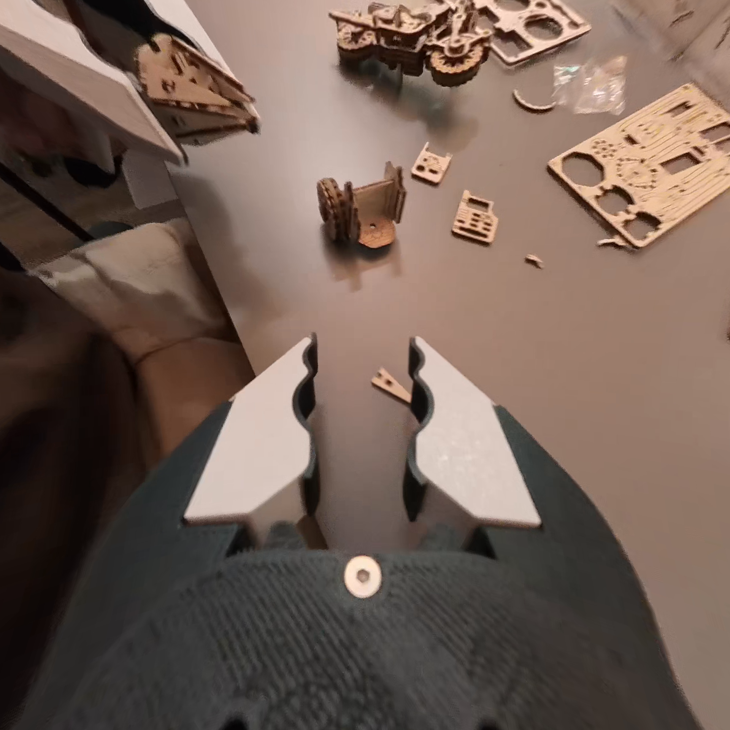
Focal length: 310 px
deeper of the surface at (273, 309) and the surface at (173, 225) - the surface at (173, 225)
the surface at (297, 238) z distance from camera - 20.6 cm
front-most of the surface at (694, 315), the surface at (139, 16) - the surface at (139, 16)
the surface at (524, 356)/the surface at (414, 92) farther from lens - the surface at (414, 92)
